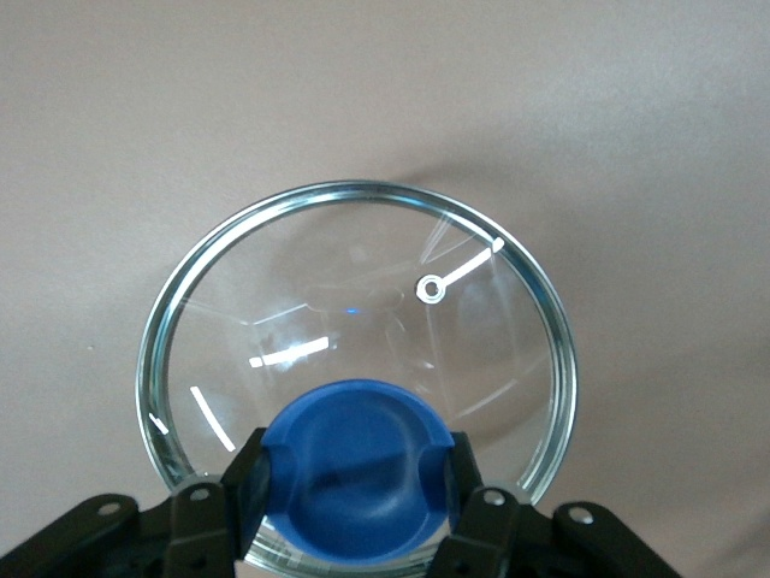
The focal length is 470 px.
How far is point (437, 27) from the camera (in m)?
0.260
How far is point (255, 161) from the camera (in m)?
0.268
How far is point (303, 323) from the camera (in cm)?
27.7
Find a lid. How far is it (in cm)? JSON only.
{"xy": [351, 279], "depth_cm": 27.2}
